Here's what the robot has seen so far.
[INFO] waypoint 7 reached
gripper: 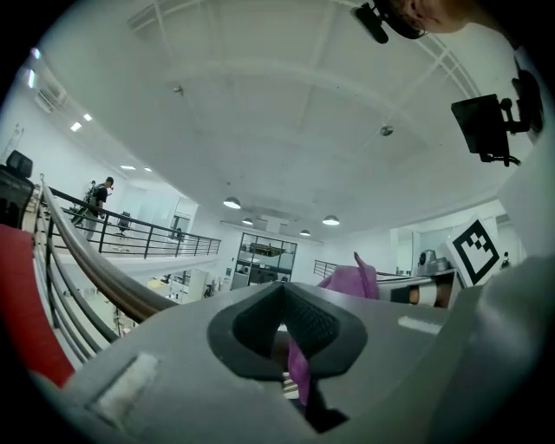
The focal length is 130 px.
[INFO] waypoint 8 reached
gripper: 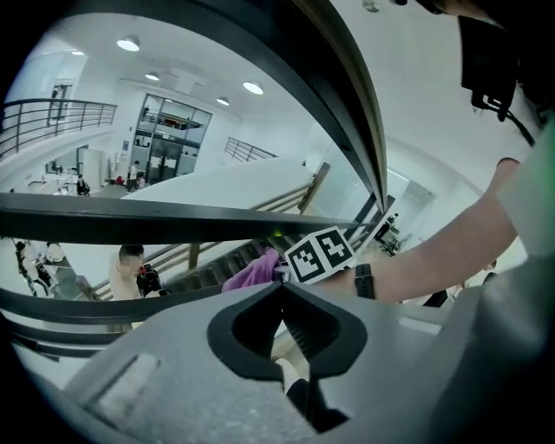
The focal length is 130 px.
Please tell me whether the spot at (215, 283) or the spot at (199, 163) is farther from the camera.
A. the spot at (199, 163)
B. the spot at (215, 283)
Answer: A
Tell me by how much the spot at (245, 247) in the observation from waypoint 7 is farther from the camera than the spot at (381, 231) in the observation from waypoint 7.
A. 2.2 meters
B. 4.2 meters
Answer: B
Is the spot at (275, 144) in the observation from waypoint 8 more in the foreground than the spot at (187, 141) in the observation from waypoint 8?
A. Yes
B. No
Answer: A
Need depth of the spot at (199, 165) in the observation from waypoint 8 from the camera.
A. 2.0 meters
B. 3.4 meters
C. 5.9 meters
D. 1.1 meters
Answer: C
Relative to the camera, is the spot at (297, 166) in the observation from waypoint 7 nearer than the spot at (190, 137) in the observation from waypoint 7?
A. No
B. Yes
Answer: A
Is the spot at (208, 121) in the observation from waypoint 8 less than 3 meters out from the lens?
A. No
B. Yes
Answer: A
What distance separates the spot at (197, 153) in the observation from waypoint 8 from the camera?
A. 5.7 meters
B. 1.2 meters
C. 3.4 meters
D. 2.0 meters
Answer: A
